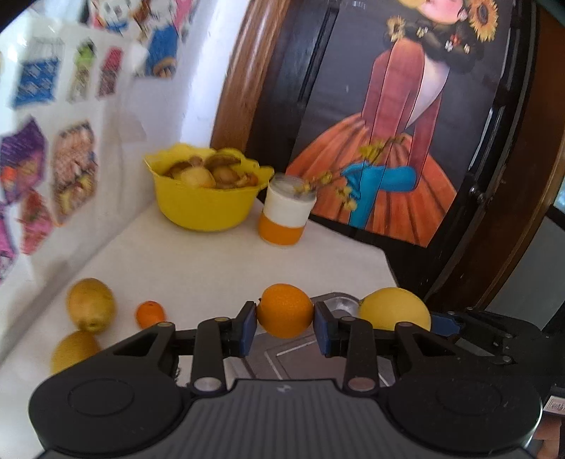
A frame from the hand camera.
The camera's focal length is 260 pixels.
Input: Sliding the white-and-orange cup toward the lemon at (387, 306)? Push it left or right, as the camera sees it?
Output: right
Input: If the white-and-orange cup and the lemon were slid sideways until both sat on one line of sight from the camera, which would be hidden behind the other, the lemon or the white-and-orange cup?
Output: the white-and-orange cup
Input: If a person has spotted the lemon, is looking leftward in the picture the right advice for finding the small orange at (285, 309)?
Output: yes
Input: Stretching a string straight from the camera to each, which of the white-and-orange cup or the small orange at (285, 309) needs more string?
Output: the white-and-orange cup
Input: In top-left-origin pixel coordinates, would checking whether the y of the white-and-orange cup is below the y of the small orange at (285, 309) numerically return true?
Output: yes
